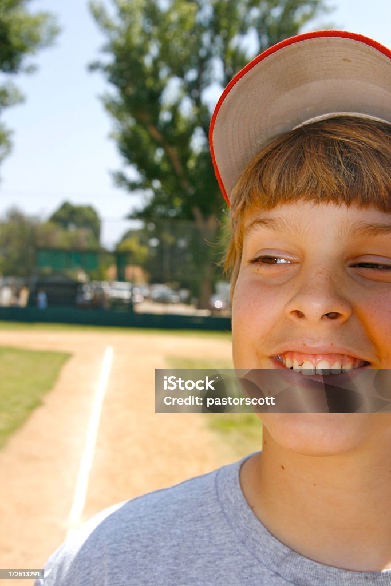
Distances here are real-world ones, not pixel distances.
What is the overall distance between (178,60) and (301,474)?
26359 mm

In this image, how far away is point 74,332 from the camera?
58.9 feet

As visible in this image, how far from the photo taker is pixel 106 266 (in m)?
22.0

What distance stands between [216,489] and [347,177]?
2.09 feet

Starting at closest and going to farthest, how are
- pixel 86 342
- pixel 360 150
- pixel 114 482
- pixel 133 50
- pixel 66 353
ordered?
pixel 360 150 < pixel 114 482 < pixel 66 353 < pixel 86 342 < pixel 133 50

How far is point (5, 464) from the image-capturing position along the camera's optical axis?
5.15m

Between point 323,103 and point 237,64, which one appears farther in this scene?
point 237,64

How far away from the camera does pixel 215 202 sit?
85.0 ft

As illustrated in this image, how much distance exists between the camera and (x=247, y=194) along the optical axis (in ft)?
3.85

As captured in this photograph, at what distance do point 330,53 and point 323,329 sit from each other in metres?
0.56

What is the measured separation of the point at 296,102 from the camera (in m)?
1.18

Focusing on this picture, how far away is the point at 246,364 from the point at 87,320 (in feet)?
67.9

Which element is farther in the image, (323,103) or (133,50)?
(133,50)

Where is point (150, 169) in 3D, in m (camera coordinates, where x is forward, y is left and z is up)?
(28.12, 2.22, 6.15)

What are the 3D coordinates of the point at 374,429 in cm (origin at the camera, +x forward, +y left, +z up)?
(93, -30, -23)

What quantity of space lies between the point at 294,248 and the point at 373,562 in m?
0.53

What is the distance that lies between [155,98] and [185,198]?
466cm

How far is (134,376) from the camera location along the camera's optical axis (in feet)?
32.4

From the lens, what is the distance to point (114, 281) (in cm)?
2214

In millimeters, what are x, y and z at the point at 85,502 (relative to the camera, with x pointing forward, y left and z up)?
(4352, 847, -1613)

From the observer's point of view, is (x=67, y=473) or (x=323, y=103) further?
(x=67, y=473)

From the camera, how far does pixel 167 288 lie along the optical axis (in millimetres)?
23422

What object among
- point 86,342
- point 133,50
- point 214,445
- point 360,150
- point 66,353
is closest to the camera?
point 360,150
